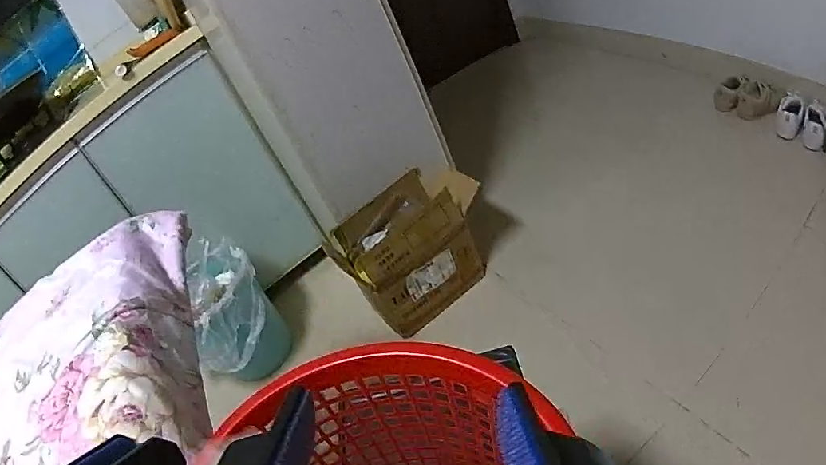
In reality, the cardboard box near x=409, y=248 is 0.318 meters wide.
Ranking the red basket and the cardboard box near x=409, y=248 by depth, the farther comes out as the cardboard box.
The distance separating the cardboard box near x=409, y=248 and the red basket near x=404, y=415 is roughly 0.770 meters.
